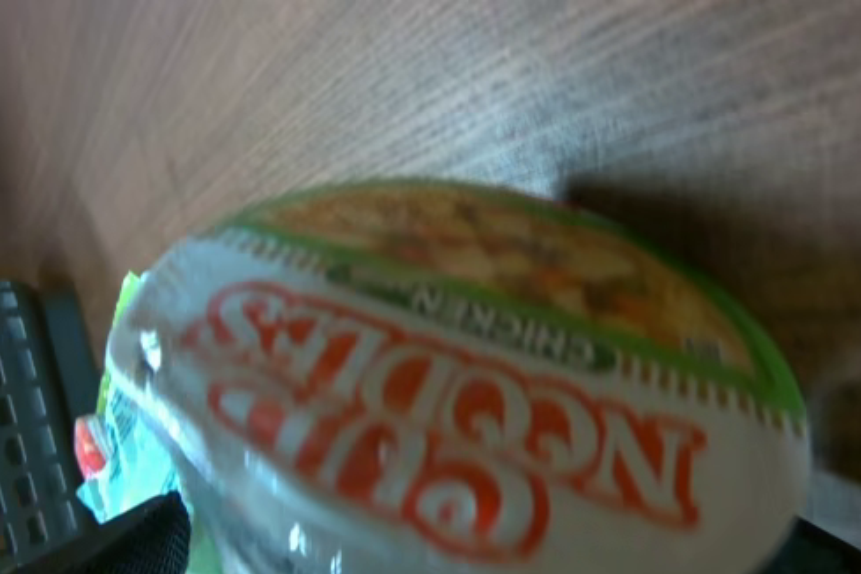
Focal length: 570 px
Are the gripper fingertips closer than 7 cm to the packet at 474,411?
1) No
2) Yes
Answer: 2
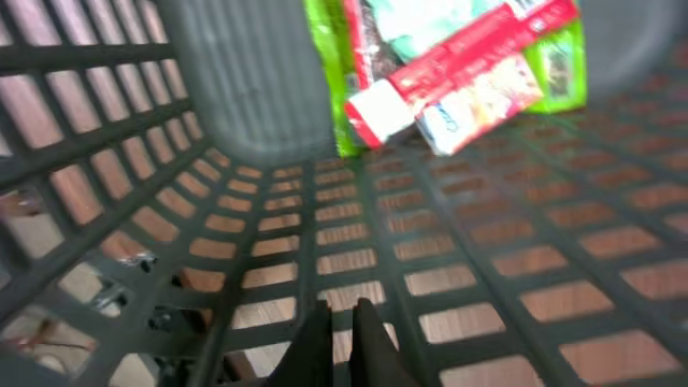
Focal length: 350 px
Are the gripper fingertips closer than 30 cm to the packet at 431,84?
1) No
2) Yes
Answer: 2
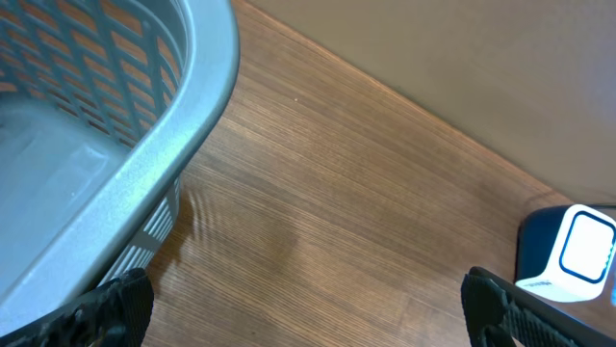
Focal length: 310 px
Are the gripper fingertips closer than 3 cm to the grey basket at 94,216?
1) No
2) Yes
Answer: 1
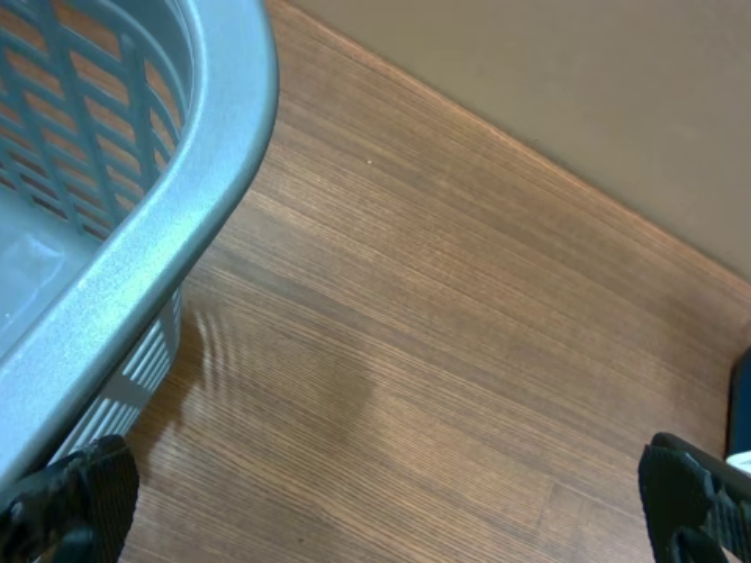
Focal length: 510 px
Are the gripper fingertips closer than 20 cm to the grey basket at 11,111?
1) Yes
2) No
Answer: 2
